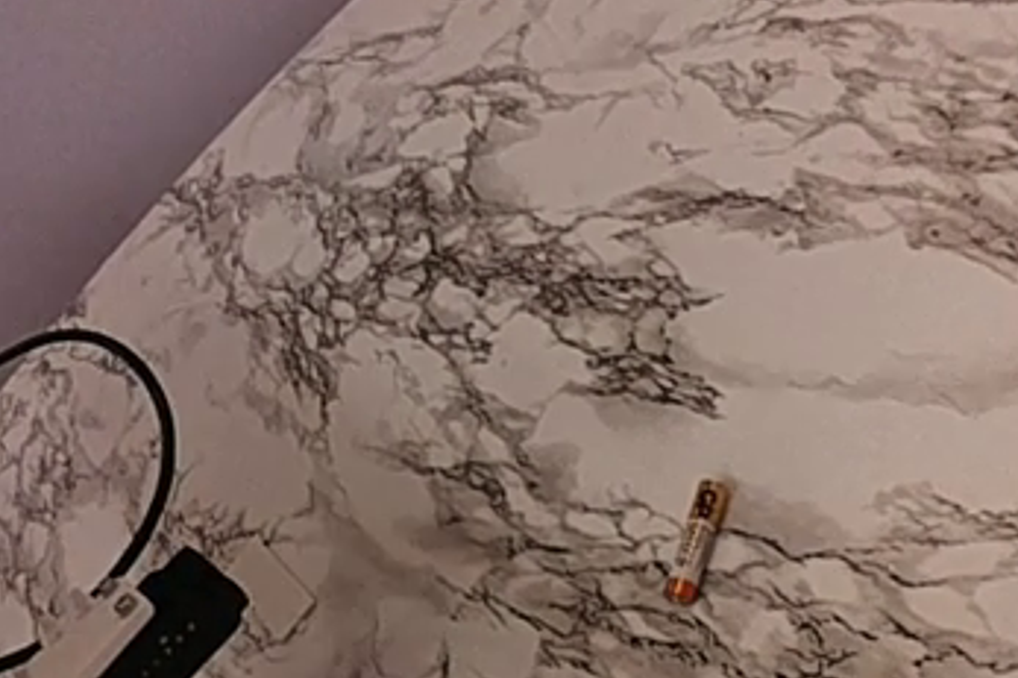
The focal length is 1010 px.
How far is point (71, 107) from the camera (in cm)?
74.3
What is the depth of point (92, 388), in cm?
63.7
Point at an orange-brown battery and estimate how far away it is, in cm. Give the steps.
Pixel: (711, 494)
Endpoints: (677, 599), (718, 483)
Apparent size = √((718 - 677)² + (599 - 483)²) = 123 px
Real size ≈ 4.3 cm
Depth = focal length · real size / apparent size = 1010 · 4.3 / 123 = 35.3 cm
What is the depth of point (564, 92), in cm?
53.9
